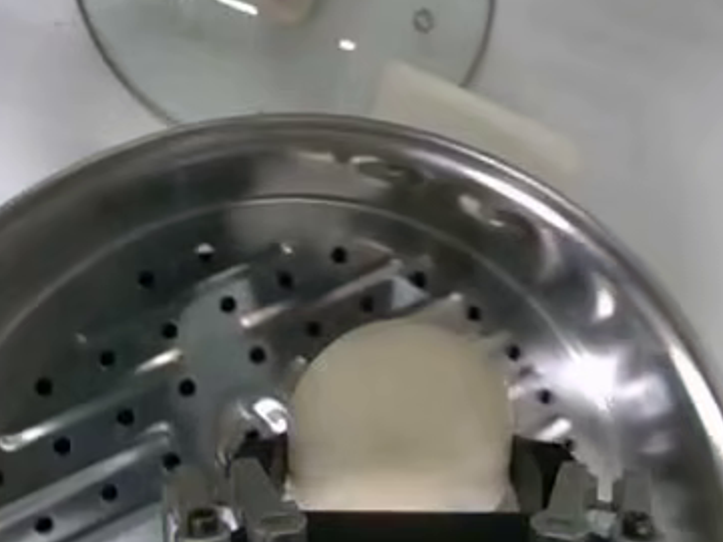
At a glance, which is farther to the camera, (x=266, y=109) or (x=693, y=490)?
(x=266, y=109)

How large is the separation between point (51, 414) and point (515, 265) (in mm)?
184

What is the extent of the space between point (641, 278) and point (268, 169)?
13.4 centimetres

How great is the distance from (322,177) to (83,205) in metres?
0.084

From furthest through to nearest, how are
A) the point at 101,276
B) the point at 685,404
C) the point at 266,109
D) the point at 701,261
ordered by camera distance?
the point at 701,261
the point at 266,109
the point at 101,276
the point at 685,404

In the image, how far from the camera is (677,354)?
0.224 m

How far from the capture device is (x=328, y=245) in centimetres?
27.2

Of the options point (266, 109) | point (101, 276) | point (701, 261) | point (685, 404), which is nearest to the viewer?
point (685, 404)

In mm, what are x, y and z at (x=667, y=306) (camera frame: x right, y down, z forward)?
(104, 12, 225)

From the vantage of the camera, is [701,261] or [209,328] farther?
[701,261]

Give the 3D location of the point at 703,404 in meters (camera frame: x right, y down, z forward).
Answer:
(0.116, 0.045, 0.222)

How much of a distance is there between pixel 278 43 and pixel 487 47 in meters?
0.148

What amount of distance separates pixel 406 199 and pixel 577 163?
0.265 m

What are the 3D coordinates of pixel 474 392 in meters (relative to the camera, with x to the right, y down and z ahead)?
(0.039, 0.041, 0.225)

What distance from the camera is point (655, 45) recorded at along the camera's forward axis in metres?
0.507

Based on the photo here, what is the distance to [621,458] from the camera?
262 millimetres

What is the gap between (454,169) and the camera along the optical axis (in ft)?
0.743

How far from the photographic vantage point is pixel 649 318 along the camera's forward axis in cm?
22.6

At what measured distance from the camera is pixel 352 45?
45.7 centimetres

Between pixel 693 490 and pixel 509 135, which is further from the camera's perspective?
pixel 509 135

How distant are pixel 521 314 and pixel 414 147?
92mm

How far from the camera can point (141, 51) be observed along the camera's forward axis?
0.434 m

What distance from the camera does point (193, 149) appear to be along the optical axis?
8.13 inches
